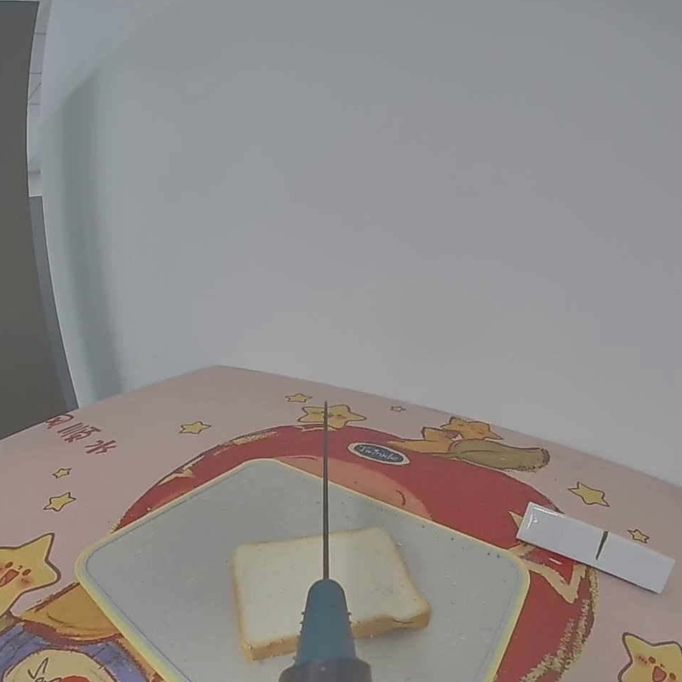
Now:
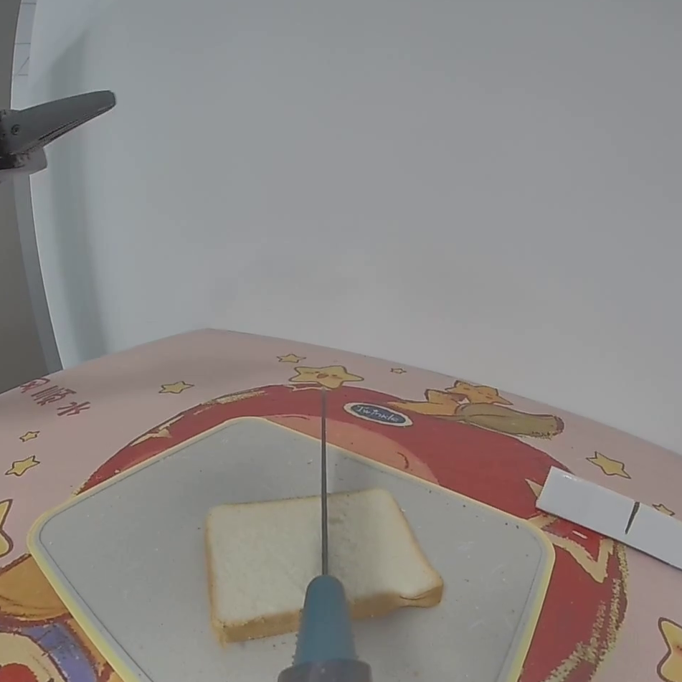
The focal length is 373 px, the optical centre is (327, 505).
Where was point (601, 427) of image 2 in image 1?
[586, 457]
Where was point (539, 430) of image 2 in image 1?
[526, 464]
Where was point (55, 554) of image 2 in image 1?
[102, 583]
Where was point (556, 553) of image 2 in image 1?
[531, 578]
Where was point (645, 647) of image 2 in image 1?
[608, 658]
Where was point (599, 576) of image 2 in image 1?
[570, 598]
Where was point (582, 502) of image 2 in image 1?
[556, 534]
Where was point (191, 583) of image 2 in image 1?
[223, 607]
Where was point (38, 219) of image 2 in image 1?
[52, 252]
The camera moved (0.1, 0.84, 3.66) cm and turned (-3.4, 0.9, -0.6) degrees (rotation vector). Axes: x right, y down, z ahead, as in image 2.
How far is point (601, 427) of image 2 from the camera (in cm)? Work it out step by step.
Match in image 1: (586, 457)
Lens distortion: too large to triangulate
Depth by eye ≈ 32.8 cm
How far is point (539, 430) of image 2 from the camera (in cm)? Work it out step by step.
Match in image 1: (526, 464)
Lens distortion: too large to triangulate
Depth by eye ≈ 30.7 cm
